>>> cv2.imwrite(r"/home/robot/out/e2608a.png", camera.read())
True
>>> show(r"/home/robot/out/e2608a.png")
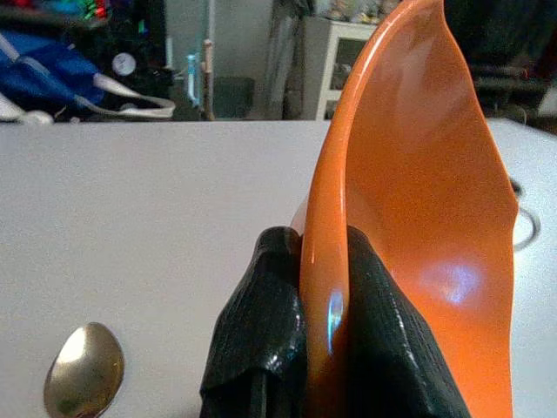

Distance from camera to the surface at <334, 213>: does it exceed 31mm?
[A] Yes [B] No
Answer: A
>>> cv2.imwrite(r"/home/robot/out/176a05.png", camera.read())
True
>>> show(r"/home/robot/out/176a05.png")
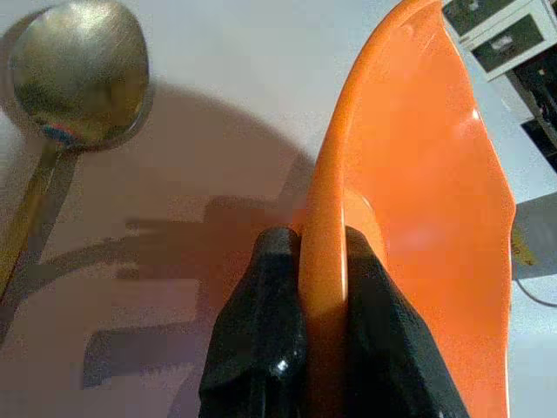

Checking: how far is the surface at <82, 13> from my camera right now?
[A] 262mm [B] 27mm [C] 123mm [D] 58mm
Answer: C
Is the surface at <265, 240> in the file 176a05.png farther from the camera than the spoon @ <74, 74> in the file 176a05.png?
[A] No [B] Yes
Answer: A
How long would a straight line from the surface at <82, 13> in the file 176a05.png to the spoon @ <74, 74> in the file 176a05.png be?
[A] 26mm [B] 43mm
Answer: A
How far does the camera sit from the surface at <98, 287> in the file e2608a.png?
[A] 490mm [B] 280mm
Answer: B
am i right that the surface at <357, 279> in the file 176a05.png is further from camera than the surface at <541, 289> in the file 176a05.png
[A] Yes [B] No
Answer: B
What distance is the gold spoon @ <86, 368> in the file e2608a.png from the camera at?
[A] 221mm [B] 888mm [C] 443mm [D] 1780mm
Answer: A
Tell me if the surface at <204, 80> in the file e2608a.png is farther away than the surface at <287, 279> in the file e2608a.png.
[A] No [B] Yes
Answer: B
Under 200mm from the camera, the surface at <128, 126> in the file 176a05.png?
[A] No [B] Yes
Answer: B
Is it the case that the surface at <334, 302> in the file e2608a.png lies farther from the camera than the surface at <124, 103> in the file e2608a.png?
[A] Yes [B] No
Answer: B
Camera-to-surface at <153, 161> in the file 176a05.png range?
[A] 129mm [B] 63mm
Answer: A
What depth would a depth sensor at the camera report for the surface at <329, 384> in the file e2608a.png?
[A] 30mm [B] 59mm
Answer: B
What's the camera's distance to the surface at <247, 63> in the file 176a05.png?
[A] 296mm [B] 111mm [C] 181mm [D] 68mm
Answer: C
